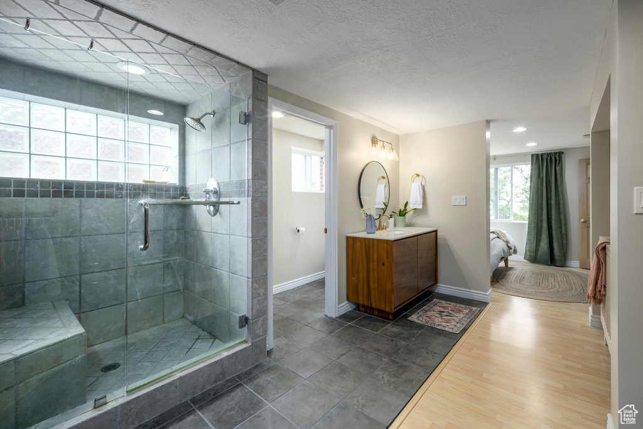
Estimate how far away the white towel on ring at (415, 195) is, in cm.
397.5
